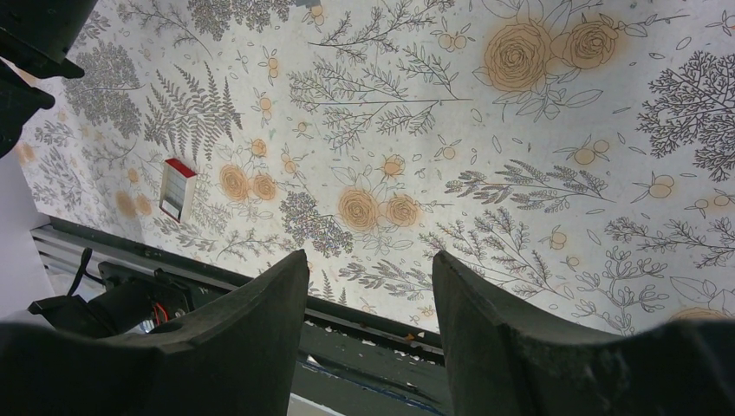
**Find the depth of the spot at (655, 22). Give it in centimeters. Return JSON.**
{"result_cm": 20.4}

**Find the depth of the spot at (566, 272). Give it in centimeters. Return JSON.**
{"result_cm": 27.3}

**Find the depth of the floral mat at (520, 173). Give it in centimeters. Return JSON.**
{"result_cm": 26.3}

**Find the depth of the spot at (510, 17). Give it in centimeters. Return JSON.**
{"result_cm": 23.3}

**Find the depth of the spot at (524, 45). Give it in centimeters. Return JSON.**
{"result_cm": 23.5}

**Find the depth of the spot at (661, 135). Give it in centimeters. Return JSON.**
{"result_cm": 22.0}

